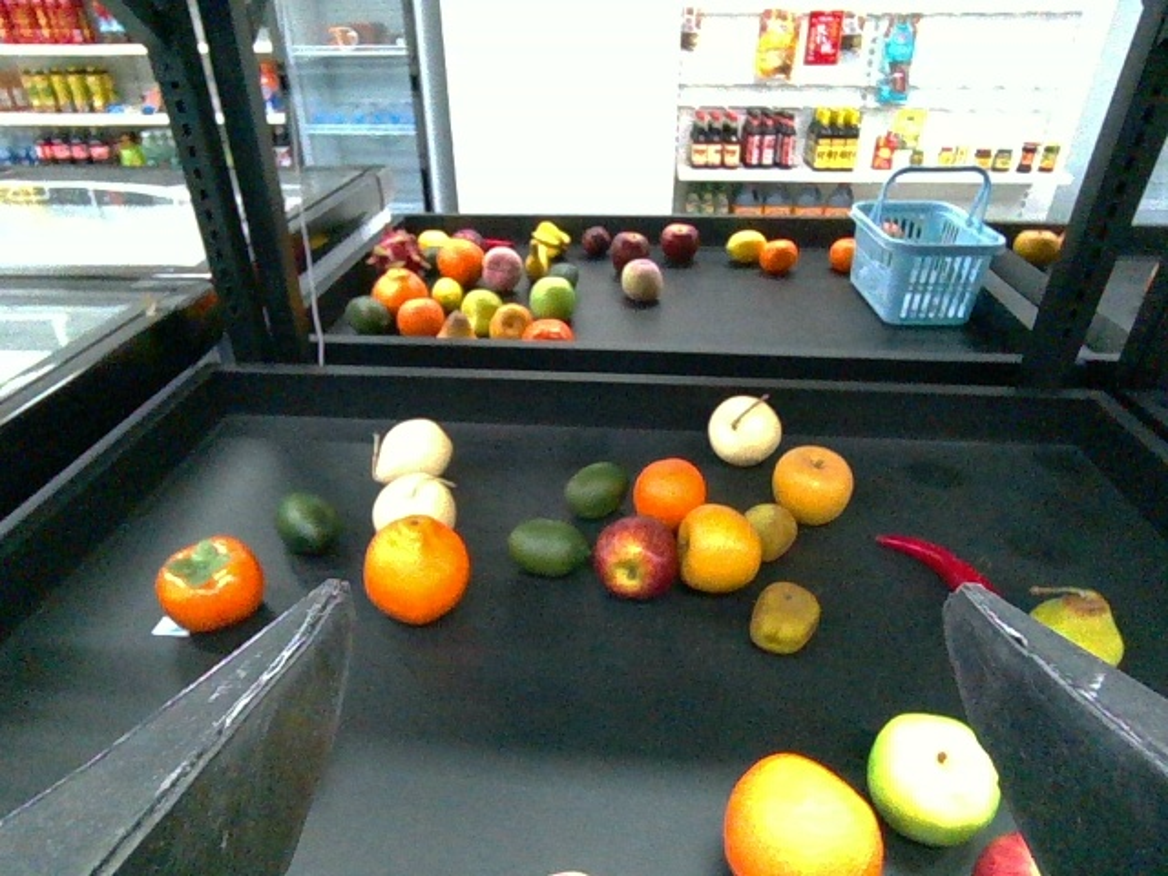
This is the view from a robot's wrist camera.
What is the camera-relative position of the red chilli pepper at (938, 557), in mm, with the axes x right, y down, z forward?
(359, 112, 730)
